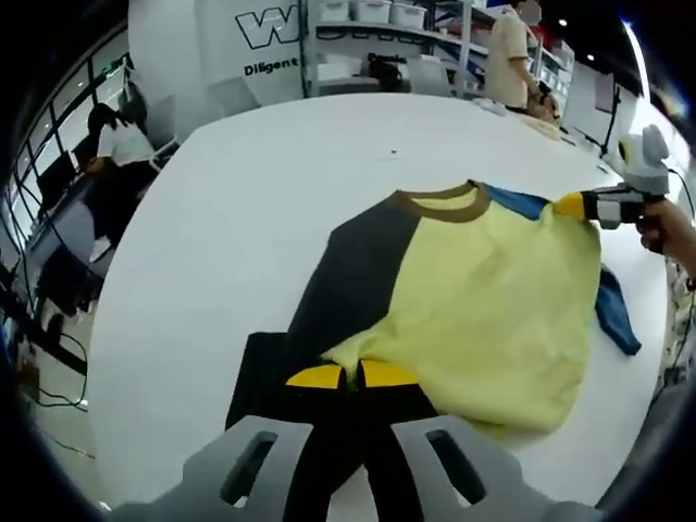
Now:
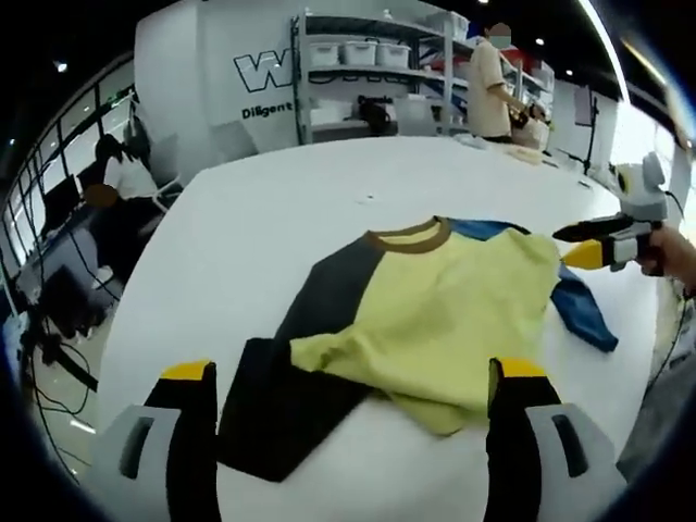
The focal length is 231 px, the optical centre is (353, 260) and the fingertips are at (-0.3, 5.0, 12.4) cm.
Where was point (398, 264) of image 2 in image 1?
[436, 235]
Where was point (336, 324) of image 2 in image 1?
[368, 314]
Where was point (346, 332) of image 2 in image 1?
[382, 326]
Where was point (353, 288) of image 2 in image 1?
[386, 264]
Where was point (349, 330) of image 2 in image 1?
[385, 323]
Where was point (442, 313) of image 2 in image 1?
[489, 305]
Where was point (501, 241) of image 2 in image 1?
[543, 218]
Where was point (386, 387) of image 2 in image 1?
[434, 402]
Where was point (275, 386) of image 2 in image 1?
[291, 402]
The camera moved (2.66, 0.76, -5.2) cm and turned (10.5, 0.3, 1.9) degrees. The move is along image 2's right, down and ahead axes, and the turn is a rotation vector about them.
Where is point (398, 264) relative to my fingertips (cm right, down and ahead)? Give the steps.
Match in image 1: (436, 235)
Lens distortion: too large to triangulate
Depth by eye ≈ 26.6 cm
Right of the camera = (x − centre x) × depth / focal length = (398 − 353) × 26.6 / 231 = 5.2 cm
Down from the camera = (y − centre y) × depth / focal length = (264 − 260) × 26.6 / 231 = 0.5 cm
Offset = (right, down, depth) − fingertips = (5.2, 0.5, 26.6) − (-0.3, 5.0, 12.4) = (5.5, -4.5, 14.2) cm
Between the fingers? no
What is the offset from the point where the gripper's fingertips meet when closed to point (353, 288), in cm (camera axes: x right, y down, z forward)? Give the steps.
Match in image 1: (386, 264)
Lens distortion: small
Without the rotation = (386, 264) rotated by (-10.5, -0.3, -1.9) degrees = (386, 306)
Parallax in x = 386 − 353 = 33 px
Pixels from centre = 386 − 353 = 33 px
Depth = (focal length × move right − pixels from centre × move ahead) / parallax = (231 × 2.66 − 33 × (-5.2)) / 33 = (614.46 − (-171.6)) / 33 = 786.06 / 33 = 23.8 cm
Right of the camera = (x − centre x) × depth / focal length = (353 − 353) × 23.8 / 231 = 0.0 cm
Down from the camera = (y − centre y) × depth / focal length = (288 − 260) × 23.8 / 231 = 2.9 cm
Offset = (right, down, depth) − fingertips = (0.0, 2.9, 23.8) − (-0.3, 5.0, 12.4) = (0.3, -2.1, 11.4) cm
Between the fingers? no
